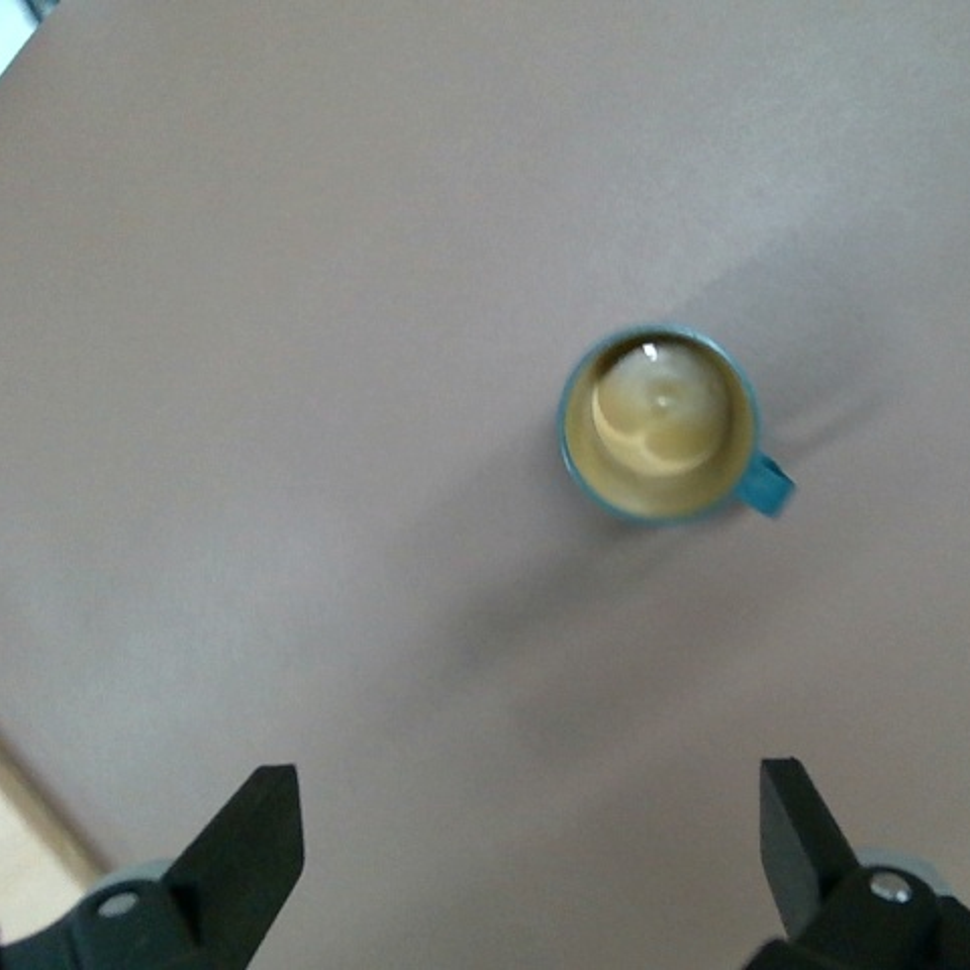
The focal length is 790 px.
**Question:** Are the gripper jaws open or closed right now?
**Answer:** The gripper is open, with its two fingers well apart.

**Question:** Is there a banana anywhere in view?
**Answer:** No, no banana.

**Question:** Is the cup @ (657, 425) located at the right of the gripper, in this picture? Answer in JSON.
**Answer:** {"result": true}

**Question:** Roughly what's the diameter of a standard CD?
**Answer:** About 12 cm

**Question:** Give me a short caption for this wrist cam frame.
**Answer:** Blue mug on a plain grey surface

**Question:** Tool tip moves 65 cm along its heading. Still short of the cup @ (657, 425) afterwards? Answer in JSON.
**Answer:** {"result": false}

